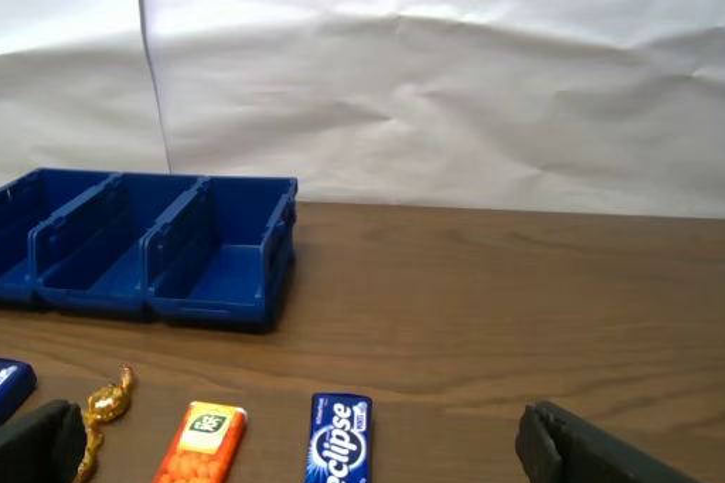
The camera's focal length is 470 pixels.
From the wrist camera view, is the blue tray seen at x=88, y=241 on the gripper's left side? Answer yes or no.
yes
distance from camera to the blue tray seen at x=88, y=241?
Maybe 44.1 cm.
